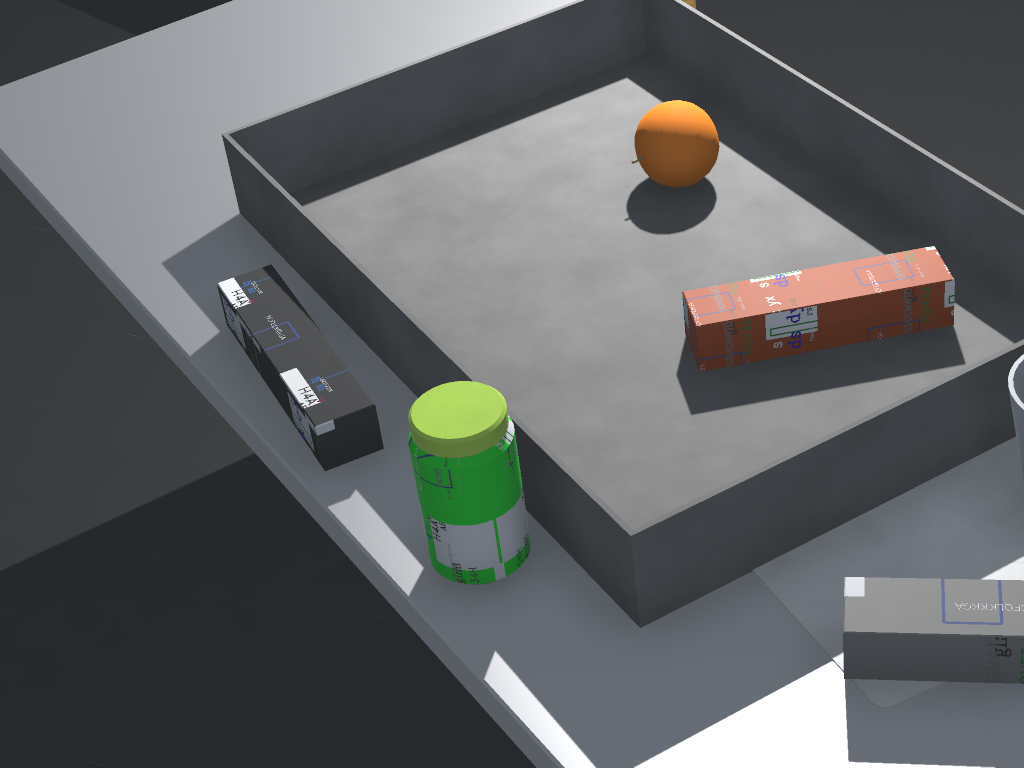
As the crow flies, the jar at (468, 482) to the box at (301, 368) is 0.8 feet.
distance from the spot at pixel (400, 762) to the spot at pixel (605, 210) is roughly 2.2 feet
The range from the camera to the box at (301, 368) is 4.6 feet.
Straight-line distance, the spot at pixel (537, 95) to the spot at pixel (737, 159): 0.7 feet.
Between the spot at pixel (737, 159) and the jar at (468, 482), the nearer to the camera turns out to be the jar at (468, 482).
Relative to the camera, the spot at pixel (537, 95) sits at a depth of 5.8 feet.
